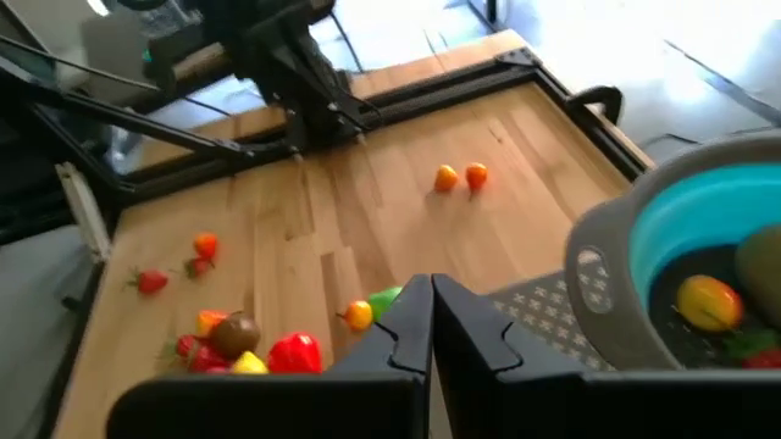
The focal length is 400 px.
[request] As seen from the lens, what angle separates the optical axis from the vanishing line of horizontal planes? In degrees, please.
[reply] 50°
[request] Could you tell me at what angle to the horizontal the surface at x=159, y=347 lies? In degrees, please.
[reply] 0°
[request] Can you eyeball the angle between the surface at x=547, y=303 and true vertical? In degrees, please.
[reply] 90°
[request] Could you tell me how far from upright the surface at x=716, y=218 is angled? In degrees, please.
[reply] 23°
